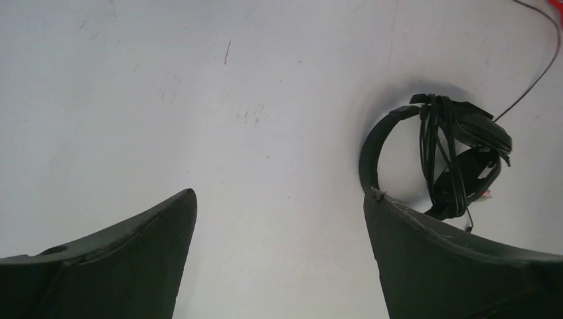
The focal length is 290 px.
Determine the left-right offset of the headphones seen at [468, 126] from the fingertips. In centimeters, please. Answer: Right: 23.0 cm.
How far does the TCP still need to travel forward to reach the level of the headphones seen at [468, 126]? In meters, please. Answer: 0.171 m.
